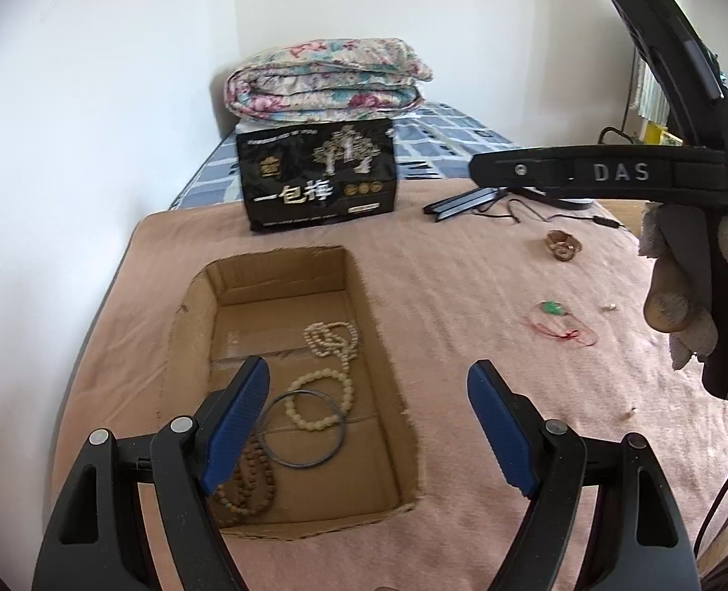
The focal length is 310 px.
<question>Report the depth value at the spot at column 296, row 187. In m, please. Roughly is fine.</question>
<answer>Approx. 0.42 m.</answer>
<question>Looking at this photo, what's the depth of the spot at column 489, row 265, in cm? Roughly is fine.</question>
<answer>Approx. 39 cm.</answer>
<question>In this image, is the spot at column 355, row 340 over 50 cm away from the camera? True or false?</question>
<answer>False.</answer>
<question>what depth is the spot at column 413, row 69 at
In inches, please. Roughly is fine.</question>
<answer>Approx. 34 in.</answer>
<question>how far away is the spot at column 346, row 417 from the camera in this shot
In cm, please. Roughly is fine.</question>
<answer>Approx. 25 cm.</answer>
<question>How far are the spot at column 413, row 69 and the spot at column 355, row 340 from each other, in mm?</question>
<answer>Approx. 1005 mm.</answer>
